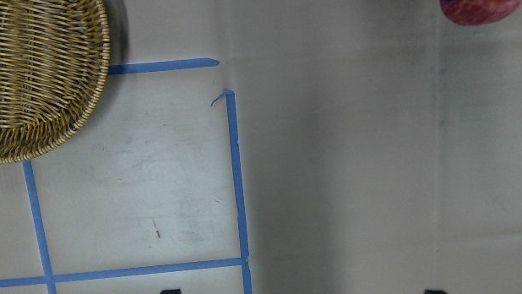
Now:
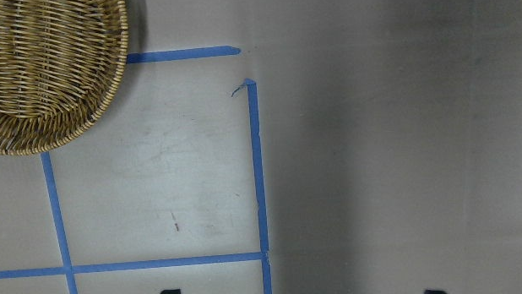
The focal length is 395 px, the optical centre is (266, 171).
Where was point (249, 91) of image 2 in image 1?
[228, 101]
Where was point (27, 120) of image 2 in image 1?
[10, 130]
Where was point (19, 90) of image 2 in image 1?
[2, 101]
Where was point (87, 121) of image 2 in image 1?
[69, 129]
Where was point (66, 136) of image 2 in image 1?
[48, 144]
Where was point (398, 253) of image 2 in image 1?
[374, 256]
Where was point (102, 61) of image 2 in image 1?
[85, 72]
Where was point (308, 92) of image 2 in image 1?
[284, 102]
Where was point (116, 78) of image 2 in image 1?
[98, 88]
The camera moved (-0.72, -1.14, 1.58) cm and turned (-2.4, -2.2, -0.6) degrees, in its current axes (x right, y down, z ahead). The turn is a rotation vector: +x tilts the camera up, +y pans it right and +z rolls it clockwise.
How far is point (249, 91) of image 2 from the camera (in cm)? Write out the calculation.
In image 1: (228, 101)
Lens distortion: small
Without the rotation = (228, 101) rotated by (2.4, 2.2, 0.6) degrees = (244, 84)
Disparity in y = 84 - 91 = -7 px, too small to triangulate
Estimated depth ≈ 43.0 cm
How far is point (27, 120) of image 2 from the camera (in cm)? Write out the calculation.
In image 1: (10, 130)
Lens distortion: small
Without the rotation = (10, 130) rotated by (2.4, 2.2, 0.6) degrees = (30, 112)
Disparity in y = 112 - 120 = -8 px, too small to triangulate
Estimated depth ≈ 42.8 cm
